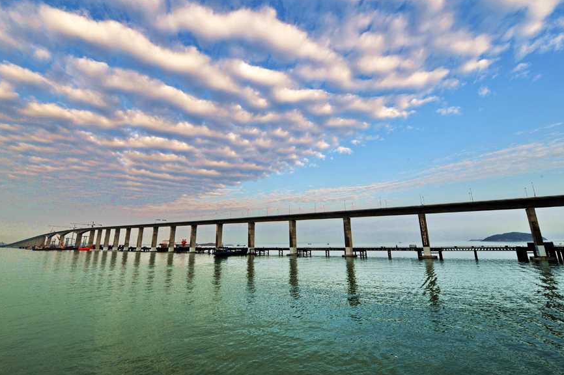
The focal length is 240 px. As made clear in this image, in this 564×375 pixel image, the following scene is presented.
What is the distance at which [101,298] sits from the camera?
75.2ft

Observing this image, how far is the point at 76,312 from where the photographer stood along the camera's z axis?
18351mm

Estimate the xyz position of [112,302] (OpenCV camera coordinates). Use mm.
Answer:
(-15497, 10594, 21405)

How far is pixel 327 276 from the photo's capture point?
39.2 metres

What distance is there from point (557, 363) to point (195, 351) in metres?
16.0

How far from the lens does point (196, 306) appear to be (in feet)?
65.7

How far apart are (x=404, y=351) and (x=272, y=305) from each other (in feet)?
37.9

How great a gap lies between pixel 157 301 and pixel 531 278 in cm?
4834

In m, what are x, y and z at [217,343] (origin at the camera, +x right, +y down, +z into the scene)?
(-3.39, 8.27, 12.41)

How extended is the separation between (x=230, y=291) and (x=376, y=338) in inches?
703

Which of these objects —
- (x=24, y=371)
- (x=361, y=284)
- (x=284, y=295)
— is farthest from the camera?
(x=361, y=284)

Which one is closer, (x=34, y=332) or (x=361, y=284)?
(x=34, y=332)

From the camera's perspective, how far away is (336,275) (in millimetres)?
39755

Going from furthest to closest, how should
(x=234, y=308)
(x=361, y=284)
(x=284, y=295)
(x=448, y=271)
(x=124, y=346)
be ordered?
(x=448, y=271), (x=361, y=284), (x=284, y=295), (x=234, y=308), (x=124, y=346)

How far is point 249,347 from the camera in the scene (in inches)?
471

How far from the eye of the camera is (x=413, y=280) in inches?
1330

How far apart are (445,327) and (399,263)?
53363 mm

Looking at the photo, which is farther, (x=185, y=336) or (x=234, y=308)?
(x=234, y=308)

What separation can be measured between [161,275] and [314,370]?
38.5 metres

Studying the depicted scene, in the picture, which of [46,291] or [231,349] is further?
[46,291]

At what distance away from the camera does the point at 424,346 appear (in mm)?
11962

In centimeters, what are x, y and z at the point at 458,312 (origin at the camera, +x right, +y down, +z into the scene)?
(1338, 953, 1807)

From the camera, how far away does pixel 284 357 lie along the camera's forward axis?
10863mm
